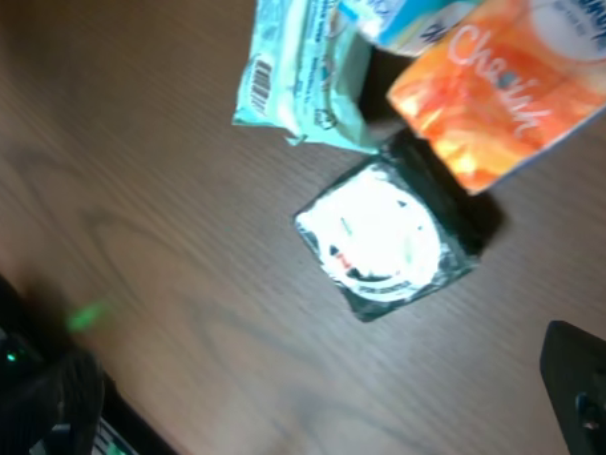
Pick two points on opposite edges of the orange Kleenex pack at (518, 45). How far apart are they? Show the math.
Actual size ≈ 4.9 cm
Edge pixels: (487, 0), (575, 127)
Apparent size = √((575 − 487)² + (127 − 0)²) = 155 px
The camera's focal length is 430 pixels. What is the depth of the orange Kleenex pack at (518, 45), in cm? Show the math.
Depth = focal length × actual size ÷ apparent size = 430 × 4.9 ÷ 155 = 13.6 cm
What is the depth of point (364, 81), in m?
0.193
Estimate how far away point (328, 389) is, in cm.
26.2
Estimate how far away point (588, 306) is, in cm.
17.5
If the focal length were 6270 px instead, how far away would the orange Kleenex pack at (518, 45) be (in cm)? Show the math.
Depth = focal length × actual size ÷ apparent size = 6270 × 4.9 ÷ 155 = 198.2 cm
